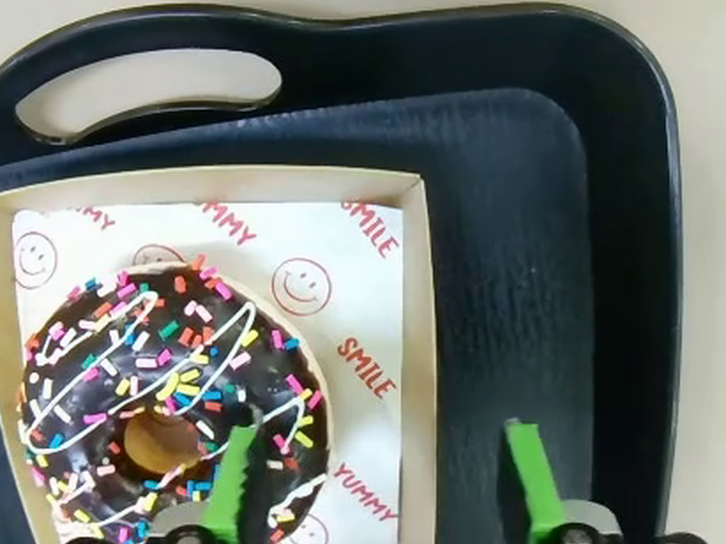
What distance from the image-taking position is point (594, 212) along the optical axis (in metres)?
0.177

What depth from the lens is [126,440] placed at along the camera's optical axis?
15.7 cm

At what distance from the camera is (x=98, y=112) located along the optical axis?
0.183 metres

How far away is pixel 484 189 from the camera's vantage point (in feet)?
0.588

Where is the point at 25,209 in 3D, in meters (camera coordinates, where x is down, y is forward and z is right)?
(-0.021, 0.195, -0.113)

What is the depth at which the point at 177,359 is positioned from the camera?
15.3 cm

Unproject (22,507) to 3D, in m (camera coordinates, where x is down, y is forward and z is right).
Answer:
(0.096, 0.226, -0.141)

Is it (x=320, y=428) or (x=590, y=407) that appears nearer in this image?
(x=320, y=428)

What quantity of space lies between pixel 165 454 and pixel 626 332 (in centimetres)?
13.3

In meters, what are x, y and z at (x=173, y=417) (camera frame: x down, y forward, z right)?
(0.037, 0.155, -0.048)

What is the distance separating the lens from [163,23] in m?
0.147

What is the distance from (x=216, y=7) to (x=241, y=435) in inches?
4.00

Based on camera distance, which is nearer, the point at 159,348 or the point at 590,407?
the point at 159,348

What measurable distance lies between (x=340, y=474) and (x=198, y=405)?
0.219ft

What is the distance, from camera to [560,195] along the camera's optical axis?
17.7 centimetres

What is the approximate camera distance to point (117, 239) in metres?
0.191

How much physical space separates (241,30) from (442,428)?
0.433ft

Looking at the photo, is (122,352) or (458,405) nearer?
(122,352)

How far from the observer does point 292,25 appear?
151mm

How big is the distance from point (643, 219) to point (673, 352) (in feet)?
0.122
